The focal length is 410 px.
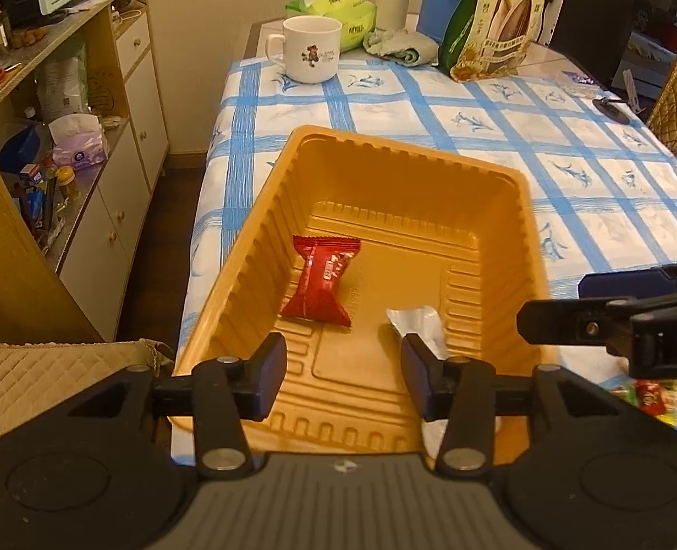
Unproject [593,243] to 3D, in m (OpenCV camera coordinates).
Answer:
(0.274, -0.029, 0.380)

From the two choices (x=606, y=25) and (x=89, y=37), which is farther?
(x=606, y=25)

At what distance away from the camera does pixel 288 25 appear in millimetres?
491

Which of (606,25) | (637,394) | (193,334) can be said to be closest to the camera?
(193,334)

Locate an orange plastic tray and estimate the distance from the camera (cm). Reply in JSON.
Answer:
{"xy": [515, 191], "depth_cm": 32.9}

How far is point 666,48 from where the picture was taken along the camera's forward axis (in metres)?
2.710

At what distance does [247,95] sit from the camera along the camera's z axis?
0.500m

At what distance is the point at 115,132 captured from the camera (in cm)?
93.9

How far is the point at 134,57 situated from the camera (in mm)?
976

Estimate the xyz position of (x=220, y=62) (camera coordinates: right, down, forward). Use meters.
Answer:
(-0.397, -0.699, 1.196)

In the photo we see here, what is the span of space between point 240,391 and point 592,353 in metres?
0.316

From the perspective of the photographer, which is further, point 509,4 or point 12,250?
point 12,250

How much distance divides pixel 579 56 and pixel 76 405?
1.333 metres

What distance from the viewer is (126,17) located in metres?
0.890

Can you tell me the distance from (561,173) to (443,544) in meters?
0.515

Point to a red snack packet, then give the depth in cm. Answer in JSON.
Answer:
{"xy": [321, 286], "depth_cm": 28.5}

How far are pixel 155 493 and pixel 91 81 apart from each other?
1169 mm

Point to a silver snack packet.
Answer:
(419, 329)

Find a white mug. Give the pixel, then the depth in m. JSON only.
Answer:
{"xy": [309, 48], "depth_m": 0.481}

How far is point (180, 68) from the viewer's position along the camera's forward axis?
1.193 m

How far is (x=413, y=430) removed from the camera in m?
0.254
